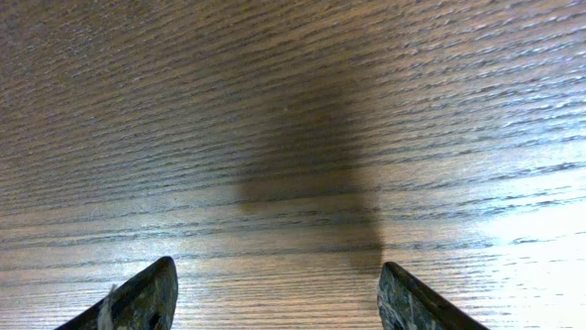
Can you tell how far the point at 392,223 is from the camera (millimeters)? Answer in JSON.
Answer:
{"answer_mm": 97}
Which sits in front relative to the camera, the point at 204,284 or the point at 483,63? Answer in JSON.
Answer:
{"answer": "point at 483,63"}
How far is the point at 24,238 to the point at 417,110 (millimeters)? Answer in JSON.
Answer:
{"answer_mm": 171}
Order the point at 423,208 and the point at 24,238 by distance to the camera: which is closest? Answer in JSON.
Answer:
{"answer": "point at 423,208"}
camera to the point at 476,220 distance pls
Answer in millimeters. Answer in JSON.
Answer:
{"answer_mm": 90}
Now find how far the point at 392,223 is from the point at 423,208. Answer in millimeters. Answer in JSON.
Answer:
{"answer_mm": 10}
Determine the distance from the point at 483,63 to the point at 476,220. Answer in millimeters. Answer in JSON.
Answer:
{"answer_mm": 42}
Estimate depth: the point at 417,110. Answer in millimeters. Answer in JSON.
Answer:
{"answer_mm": 83}
